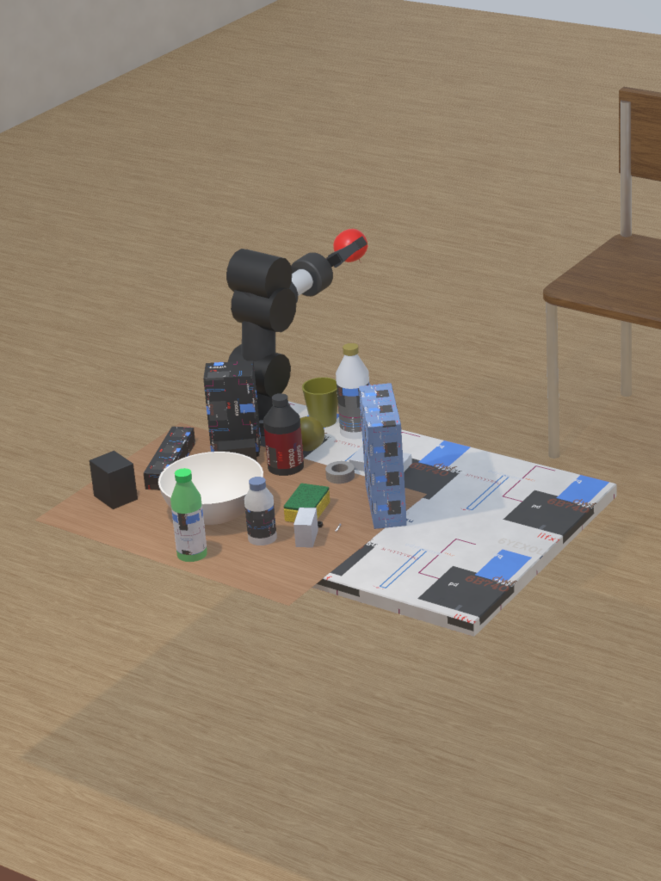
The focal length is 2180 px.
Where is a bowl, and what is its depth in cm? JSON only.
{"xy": [215, 483], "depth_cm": 408.6}
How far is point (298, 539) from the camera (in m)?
3.90
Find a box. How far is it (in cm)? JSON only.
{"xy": [169, 454], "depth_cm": 416.6}
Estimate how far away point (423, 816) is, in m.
4.30
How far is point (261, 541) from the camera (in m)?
3.92
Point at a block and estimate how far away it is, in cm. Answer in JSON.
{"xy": [305, 527], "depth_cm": 388.6}
